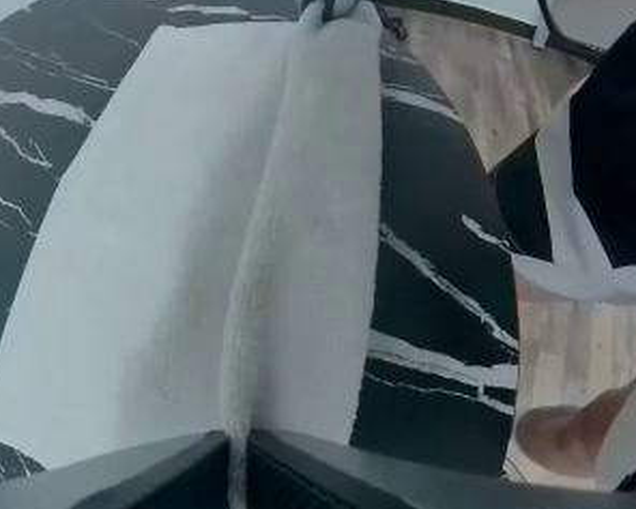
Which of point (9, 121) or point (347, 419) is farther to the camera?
point (9, 121)

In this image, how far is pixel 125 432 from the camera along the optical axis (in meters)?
0.110

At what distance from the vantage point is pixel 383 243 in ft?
0.485

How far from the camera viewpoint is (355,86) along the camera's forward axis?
17.7 cm

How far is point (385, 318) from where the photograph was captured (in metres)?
0.133

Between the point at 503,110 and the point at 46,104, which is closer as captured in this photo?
the point at 46,104

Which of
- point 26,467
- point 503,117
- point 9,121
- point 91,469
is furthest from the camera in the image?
point 503,117

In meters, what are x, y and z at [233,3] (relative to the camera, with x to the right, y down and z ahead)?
(-0.059, -0.213, 0.231)

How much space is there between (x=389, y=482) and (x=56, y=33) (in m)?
0.433

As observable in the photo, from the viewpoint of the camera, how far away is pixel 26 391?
0.104 m

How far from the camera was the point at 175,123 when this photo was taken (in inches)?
6.68

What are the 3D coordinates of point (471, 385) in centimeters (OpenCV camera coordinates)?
(6.3, 5.0, 12.4)

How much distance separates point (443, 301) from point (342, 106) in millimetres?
110

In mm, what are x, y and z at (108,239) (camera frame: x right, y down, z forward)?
(-102, -9, 138)

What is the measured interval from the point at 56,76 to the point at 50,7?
0.688 ft

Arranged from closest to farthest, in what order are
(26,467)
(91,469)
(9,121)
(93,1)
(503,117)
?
1. (91,469)
2. (26,467)
3. (9,121)
4. (93,1)
5. (503,117)

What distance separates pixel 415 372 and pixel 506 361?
4.0 centimetres

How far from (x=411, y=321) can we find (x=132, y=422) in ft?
0.411

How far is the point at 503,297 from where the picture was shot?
14.0 centimetres

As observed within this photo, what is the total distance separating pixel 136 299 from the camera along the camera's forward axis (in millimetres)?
130

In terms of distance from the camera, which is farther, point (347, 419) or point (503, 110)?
point (503, 110)

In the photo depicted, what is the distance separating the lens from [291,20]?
0.712ft

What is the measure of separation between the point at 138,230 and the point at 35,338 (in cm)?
7.7
